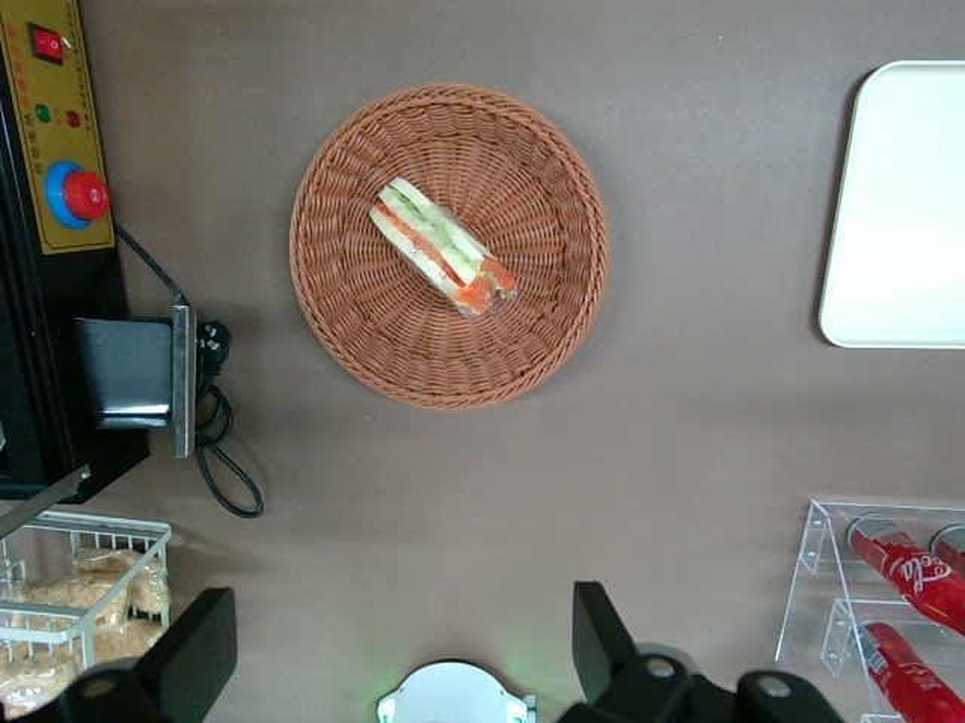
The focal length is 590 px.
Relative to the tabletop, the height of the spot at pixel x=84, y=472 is 118 mm.
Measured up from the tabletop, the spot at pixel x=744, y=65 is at 0 mm.
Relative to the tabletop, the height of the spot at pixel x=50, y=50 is 71 mm.
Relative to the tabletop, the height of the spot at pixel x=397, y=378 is 45 mm.
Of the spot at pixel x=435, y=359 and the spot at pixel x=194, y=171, the spot at pixel x=435, y=359 is higher.
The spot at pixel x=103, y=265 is 42 mm above the tabletop.
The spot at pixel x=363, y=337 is 32 mm above the tabletop.
